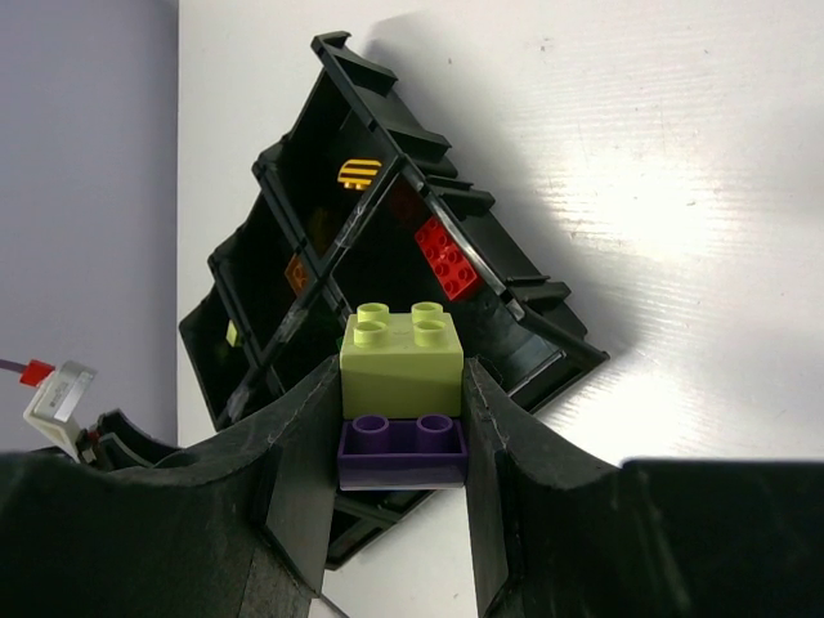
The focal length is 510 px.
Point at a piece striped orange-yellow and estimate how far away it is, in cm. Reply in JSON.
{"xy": [358, 171], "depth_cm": 41.8}
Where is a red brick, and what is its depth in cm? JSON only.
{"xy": [447, 258], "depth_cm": 38.1}
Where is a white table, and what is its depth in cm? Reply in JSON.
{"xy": [644, 193], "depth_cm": 30.7}
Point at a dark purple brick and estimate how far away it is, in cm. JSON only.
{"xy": [402, 448], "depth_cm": 13.0}
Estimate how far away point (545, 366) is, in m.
0.309
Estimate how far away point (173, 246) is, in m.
0.783
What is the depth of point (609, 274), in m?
0.325
